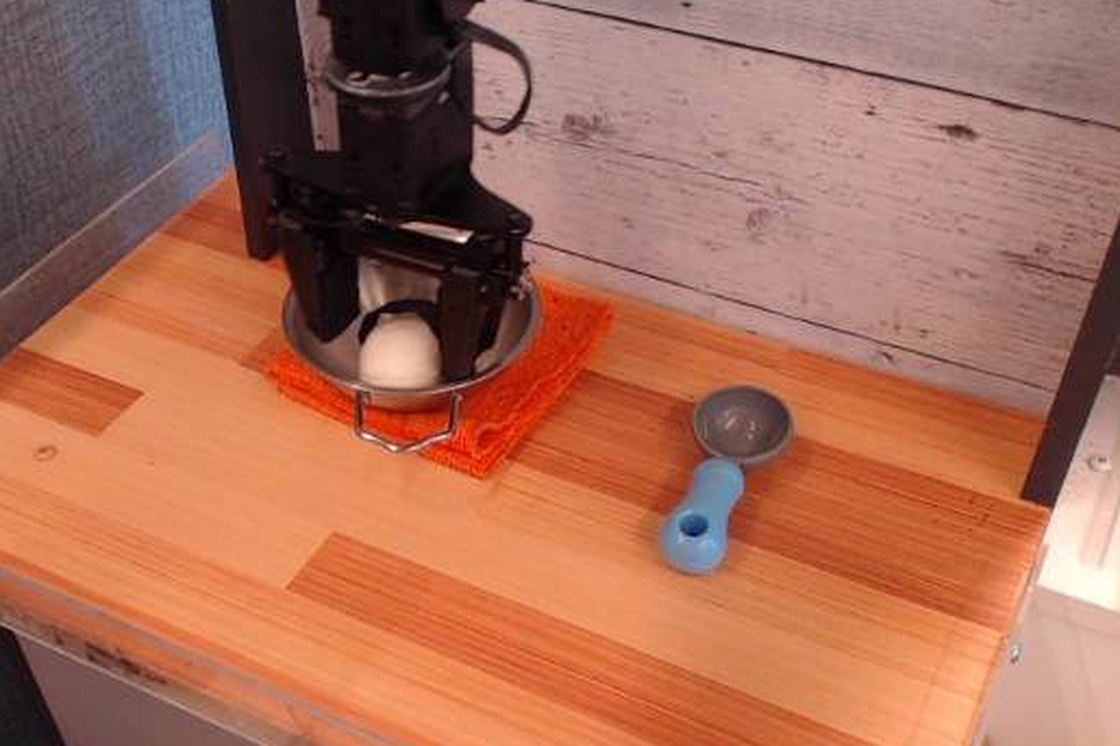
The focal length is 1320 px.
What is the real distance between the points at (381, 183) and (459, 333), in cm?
5.8
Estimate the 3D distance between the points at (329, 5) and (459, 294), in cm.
10.0
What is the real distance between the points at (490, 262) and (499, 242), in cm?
0.8
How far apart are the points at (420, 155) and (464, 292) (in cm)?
4.8
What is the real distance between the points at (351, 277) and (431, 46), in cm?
11.0
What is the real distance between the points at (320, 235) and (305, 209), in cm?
1.0
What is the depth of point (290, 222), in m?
0.463
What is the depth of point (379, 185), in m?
0.439
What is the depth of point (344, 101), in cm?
41.2
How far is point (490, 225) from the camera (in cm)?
43.7
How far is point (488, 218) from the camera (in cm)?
44.0
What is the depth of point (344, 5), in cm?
39.9
